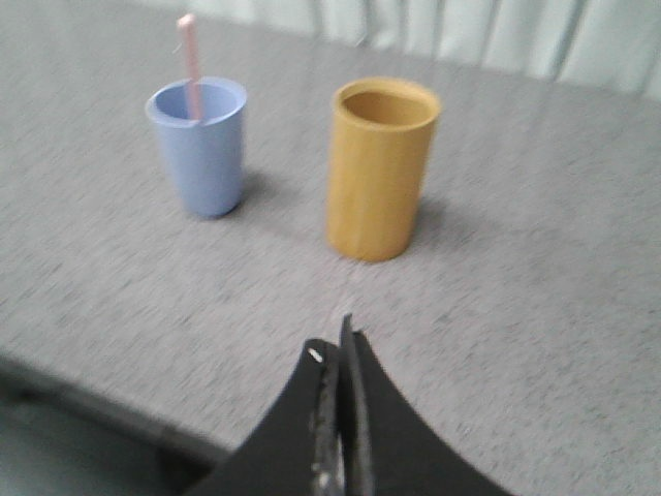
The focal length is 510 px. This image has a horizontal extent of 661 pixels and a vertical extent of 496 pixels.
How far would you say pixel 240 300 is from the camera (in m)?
0.408

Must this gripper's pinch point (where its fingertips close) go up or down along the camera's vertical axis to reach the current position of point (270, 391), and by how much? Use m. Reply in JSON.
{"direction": "down", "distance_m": 0.074}

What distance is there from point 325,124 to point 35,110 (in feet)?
1.164

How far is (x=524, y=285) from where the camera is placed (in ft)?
1.411

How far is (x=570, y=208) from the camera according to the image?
1.680 feet

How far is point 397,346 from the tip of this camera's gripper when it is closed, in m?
0.272

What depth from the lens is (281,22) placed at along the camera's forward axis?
840mm

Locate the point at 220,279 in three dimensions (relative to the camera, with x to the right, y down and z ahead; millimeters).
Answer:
(-89, 36, 425)

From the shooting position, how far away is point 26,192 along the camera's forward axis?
50.6 cm

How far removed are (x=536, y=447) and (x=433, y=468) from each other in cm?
30.2

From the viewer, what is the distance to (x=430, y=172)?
1.816ft

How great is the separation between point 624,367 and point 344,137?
0.263 metres

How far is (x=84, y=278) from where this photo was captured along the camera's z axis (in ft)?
1.385

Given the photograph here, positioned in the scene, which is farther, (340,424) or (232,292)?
(232,292)

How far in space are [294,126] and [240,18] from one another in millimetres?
359

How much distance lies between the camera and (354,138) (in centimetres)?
37.0

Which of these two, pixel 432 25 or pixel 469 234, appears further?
pixel 432 25

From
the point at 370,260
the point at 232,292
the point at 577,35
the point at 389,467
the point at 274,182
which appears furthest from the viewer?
the point at 577,35

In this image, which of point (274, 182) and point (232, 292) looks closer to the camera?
point (232, 292)

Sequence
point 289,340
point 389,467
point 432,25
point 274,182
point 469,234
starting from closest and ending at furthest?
point 389,467, point 289,340, point 469,234, point 274,182, point 432,25

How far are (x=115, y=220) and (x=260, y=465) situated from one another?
45.3 cm

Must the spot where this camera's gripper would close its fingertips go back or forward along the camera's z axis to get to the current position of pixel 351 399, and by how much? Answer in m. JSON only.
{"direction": "back", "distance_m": 0.029}

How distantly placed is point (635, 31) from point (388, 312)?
21.09 inches

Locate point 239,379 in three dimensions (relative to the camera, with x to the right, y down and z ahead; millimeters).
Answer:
(-61, 100, 354)

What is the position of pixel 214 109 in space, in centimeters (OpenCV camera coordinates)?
(-10.4, -11.7, 47.0)

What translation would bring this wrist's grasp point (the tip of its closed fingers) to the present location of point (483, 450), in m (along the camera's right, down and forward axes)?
(0.095, 0.102, 0.205)

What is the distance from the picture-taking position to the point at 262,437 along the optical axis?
2.96 inches
